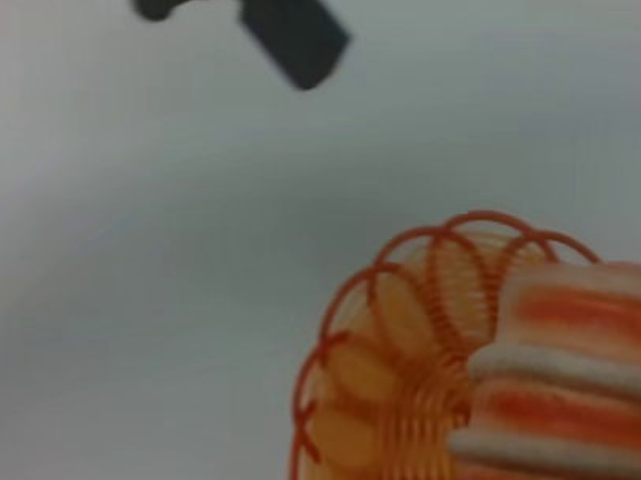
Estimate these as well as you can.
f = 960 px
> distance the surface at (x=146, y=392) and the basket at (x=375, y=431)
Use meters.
approx. 0.082 m
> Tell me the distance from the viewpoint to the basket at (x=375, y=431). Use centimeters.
approx. 32.7 cm
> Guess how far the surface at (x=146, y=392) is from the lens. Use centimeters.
approx. 34.1 cm
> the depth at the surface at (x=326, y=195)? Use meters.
approx. 0.374 m
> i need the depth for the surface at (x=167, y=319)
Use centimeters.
approx. 35.3 cm
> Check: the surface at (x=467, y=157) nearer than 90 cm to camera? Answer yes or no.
yes
